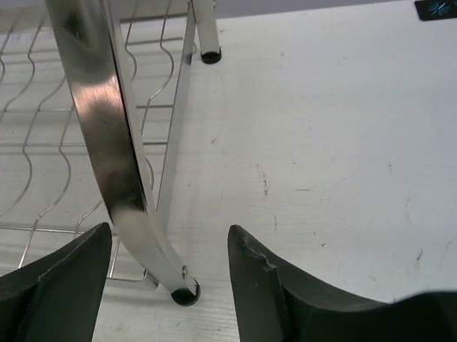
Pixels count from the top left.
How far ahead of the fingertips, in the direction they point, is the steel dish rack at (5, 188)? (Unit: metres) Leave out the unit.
0.147
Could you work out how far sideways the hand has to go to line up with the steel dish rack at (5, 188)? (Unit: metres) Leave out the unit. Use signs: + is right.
-0.182
